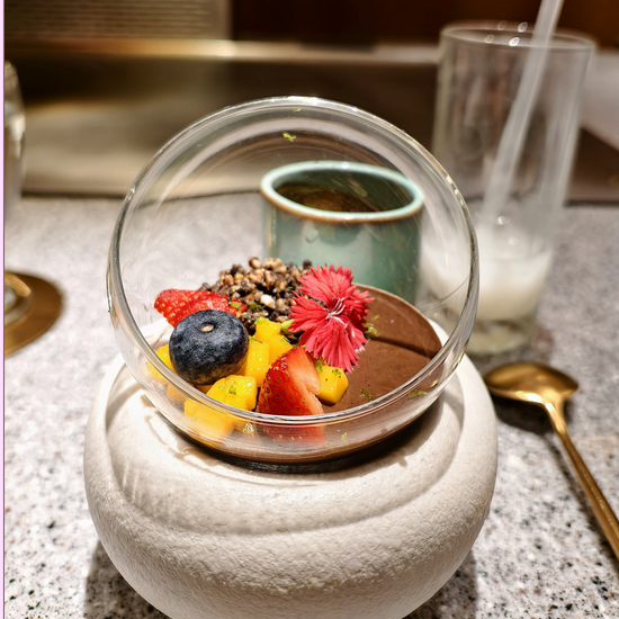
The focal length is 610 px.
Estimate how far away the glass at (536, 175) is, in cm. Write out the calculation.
Opposite edges: (526, 23), (468, 352)
True size ≈ 15.3 cm
Apparent size = √((526 - 468)² + (352 - 23)²) = 334 px
Depth = focal length × true size / apparent size = 610 × 15.3 / 334 = 27.9 cm
